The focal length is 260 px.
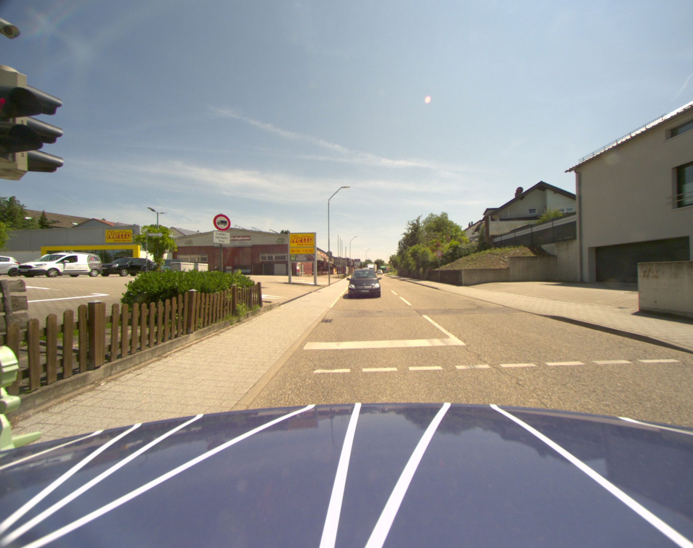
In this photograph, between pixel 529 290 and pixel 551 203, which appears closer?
pixel 529 290

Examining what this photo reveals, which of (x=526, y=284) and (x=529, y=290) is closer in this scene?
(x=529, y=290)

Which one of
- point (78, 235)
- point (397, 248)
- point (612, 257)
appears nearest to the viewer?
point (612, 257)

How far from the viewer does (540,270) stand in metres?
18.3

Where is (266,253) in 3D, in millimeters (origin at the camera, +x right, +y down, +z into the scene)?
(-13064, -3430, 44184)

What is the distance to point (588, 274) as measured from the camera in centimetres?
1544

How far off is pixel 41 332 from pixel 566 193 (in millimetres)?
45330

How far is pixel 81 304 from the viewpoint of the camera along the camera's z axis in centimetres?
825

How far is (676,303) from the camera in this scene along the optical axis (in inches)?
231

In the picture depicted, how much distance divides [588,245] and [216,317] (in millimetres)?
20140

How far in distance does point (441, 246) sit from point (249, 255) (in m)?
30.2

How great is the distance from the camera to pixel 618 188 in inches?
526

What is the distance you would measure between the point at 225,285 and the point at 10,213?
253ft

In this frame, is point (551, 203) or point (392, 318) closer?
point (392, 318)

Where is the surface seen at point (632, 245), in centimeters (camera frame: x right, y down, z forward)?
(1499, -147, 1306)

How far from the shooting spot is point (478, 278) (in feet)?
61.2

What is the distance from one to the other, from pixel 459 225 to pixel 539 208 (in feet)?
71.6

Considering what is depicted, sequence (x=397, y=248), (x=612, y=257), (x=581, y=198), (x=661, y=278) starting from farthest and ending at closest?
(x=397, y=248) > (x=581, y=198) > (x=612, y=257) > (x=661, y=278)

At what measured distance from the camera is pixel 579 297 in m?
10.0

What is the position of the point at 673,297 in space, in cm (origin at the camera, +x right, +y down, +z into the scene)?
(782, 57, 593)

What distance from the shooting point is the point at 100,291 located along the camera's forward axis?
35.8 ft

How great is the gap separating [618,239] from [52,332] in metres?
20.8

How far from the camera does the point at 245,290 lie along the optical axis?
8062 millimetres
